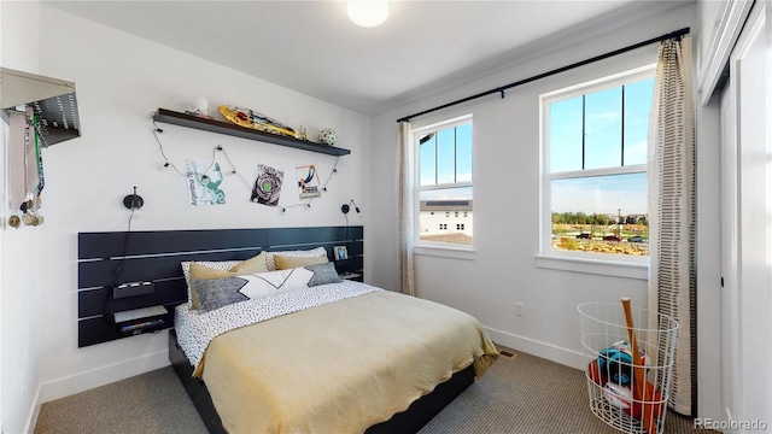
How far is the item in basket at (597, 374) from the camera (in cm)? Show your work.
Opposite edges: (589, 361), (603, 386)
Physical size ≈ 18.7 cm
Size in pixels = √((603 − 589)² + (386 − 361)²) = 29 px
Focal length ≈ 300 px
Depth = focal length × physical size / size in pixels = 300 × 18.7 / 29 = 193.4 cm
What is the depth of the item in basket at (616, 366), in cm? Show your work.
Opposite edges: (614, 346), (614, 383)
Physical size ≈ 23.2 cm
Size in pixels = 383 − 346 = 37 px
Depth = focal length × physical size / size in pixels = 300 × 23.2 / 37 = 188.1 cm
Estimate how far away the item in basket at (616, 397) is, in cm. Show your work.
Opposite edges: (603, 390), (632, 401)
Physical size ≈ 18.7 cm
Size in pixels = √((632 − 603)² + (401 − 390)²) = 31 px
Depth = focal length × physical size / size in pixels = 300 × 18.7 / 31 = 181.0 cm
